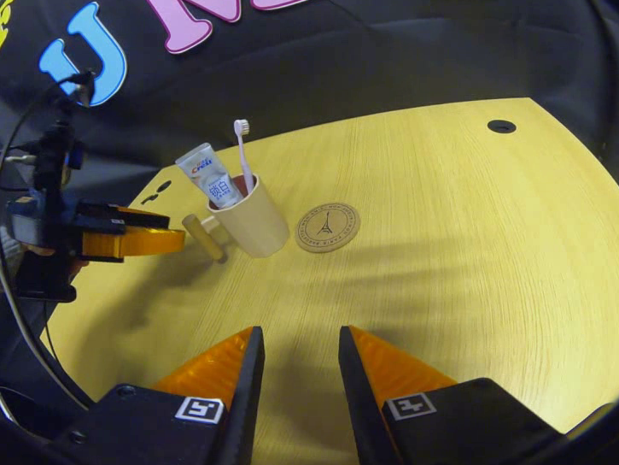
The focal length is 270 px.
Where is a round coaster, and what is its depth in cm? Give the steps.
Pixel: (329, 222)
Edges: (296, 237), (359, 217)
Apparent size = sqrt((359 - 296)^2 + (237 - 217)^2) = 66 px
Physical size ≈ 8.8 cm
Distance = focal length * physical size / apparent size = 270 * 8.8 / 66 = 36.0 cm
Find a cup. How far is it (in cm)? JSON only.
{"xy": [254, 222], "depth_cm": 34.2}
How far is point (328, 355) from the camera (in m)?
0.224
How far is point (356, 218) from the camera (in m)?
0.347
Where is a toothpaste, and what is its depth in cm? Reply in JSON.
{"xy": [201, 164], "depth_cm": 31.3}
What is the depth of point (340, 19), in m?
0.367
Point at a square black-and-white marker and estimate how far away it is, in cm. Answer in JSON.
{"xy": [201, 410], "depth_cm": 6.6}
